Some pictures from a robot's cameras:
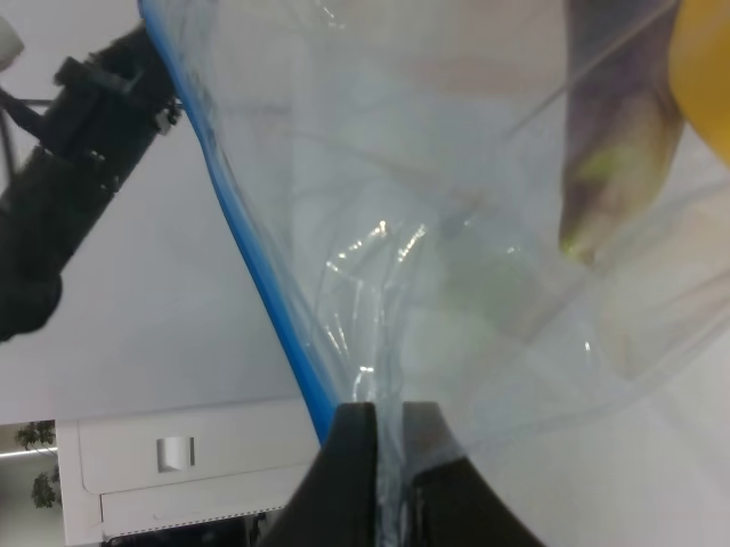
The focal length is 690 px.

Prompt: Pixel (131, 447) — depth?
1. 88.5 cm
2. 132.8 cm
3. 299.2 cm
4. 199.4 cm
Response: 2. 132.8 cm

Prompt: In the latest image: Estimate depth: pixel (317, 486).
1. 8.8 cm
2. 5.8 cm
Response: 1. 8.8 cm

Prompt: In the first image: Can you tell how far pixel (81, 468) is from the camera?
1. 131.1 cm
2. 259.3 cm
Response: 1. 131.1 cm

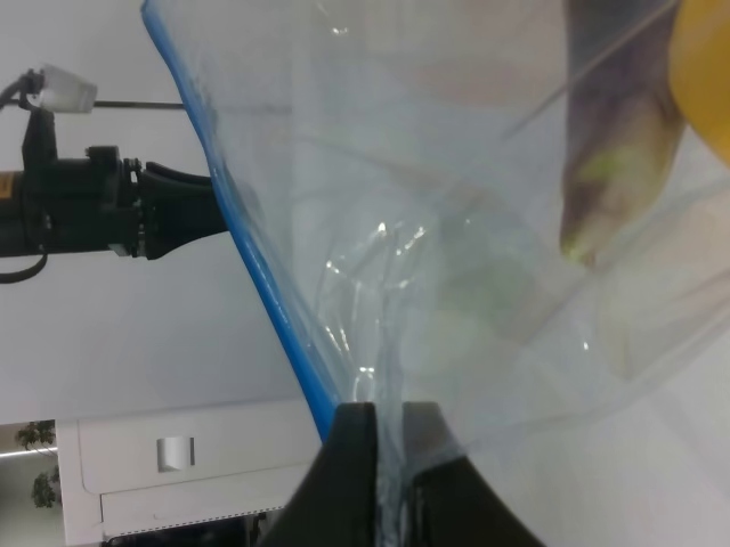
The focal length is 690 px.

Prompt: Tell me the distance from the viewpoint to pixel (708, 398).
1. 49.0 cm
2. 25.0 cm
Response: 2. 25.0 cm

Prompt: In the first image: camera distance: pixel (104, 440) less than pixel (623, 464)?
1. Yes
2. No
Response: 2. No

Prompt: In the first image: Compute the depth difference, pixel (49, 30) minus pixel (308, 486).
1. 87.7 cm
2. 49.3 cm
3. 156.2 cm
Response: 2. 49.3 cm

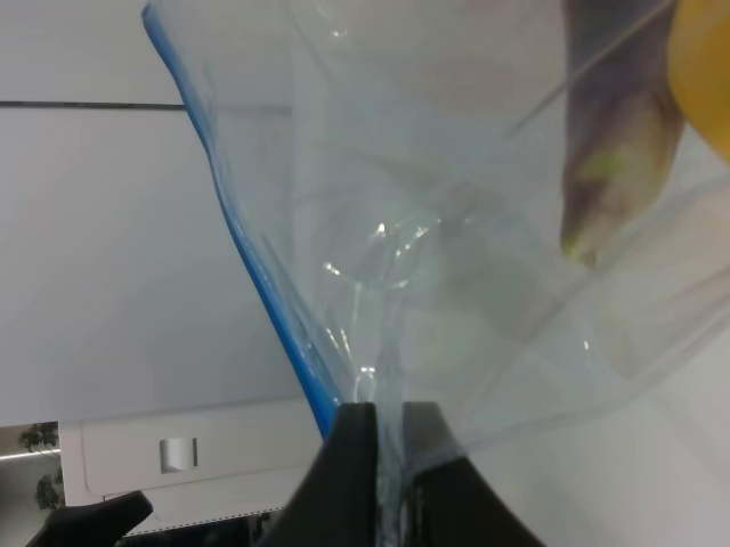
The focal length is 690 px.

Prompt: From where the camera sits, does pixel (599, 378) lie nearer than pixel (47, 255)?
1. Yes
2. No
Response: 1. Yes

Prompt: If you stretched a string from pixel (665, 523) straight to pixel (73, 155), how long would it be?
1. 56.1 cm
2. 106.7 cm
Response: 1. 56.1 cm

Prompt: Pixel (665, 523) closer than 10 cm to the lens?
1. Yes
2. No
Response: 2. No

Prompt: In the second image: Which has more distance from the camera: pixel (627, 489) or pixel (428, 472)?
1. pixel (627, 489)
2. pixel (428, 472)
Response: 1. pixel (627, 489)

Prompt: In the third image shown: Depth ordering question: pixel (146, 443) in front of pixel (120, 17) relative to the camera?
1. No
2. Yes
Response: 1. No

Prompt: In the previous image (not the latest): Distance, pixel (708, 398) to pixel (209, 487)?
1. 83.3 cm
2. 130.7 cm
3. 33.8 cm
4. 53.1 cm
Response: 2. 130.7 cm

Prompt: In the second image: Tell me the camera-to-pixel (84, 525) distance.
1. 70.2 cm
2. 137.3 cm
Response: 2. 137.3 cm

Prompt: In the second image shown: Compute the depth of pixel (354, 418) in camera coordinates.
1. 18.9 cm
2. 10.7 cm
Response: 2. 10.7 cm

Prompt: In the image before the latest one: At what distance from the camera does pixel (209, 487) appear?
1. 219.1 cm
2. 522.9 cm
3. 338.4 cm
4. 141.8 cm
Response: 4. 141.8 cm

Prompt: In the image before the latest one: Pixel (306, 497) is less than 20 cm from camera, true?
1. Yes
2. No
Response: 1. Yes

